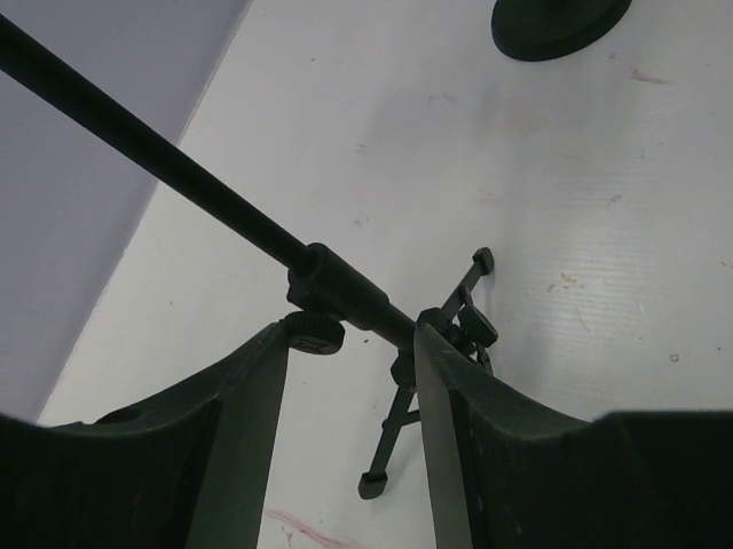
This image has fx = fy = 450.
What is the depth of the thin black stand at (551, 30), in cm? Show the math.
Real size ≈ 9.4 cm
Edges: (491, 30), (608, 30)
Size in the image = 608 − 491 = 117 px
Depth = focal length × real size ÷ size in the image = 450 × 9.4 ÷ 117 = 36.2 cm
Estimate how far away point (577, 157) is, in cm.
31.6
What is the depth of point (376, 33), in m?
0.49
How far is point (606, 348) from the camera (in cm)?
26.0
